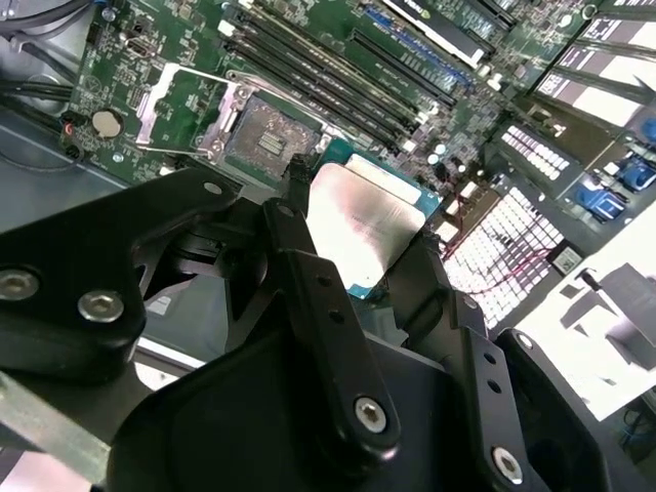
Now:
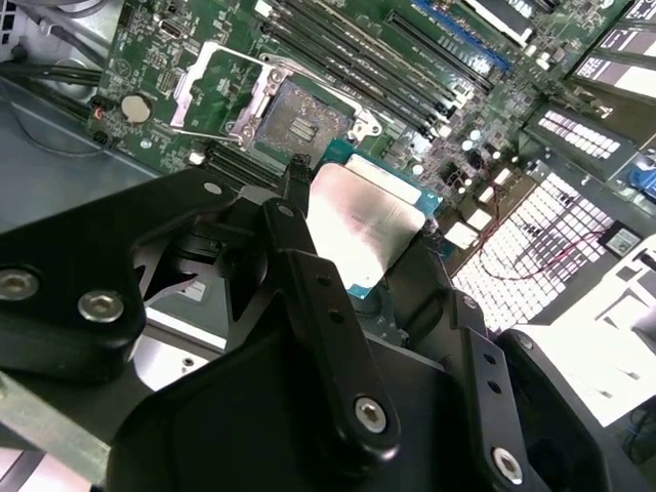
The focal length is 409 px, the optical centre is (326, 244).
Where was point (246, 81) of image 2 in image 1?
[214, 97]
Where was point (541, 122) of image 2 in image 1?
[504, 137]
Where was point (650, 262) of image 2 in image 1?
[590, 281]
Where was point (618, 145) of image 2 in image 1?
[567, 164]
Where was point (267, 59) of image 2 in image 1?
[233, 76]
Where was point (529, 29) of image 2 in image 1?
[481, 50]
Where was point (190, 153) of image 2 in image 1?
[161, 166]
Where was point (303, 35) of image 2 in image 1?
[269, 52]
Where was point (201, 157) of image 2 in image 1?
[171, 171]
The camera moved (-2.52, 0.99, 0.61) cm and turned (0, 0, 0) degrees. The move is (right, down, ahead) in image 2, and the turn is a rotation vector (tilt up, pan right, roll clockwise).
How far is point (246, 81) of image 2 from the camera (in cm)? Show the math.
In image 1: (214, 97)
Lens distortion: small
With the camera's turn undone = (214, 97) rotated by (0, 0, 0) degrees = (214, 97)
Parallax in x = 214 - 246 = -32 px
Pixels from centre = 214 - 326 = -112 px
Depth = (focal length * move right - pixels from centre * move ahead) / parallax = (409 * (-2.52) - (-112) * 0.61) / (-32) = (-1030.68 - (-68.32)) / (-32) = -962.36 / (-32) = 30.1 cm
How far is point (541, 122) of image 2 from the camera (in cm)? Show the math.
In image 1: (504, 137)
Lens distortion: small
With the camera's turn undone = (504, 137) rotated by (0, 0, 0) degrees = (504, 137)
Parallax in x = 504 - 541 = -37 px
Pixels from centre = 504 - 326 = 178 px
Depth = (focal length * move right - pixels from centre * move ahead) / parallax = (409 * (-2.52) - 178 * 0.61) / (-37) = (-1030.68 - 108.58) / (-37) = -1139.26 / (-37) = 30.8 cm
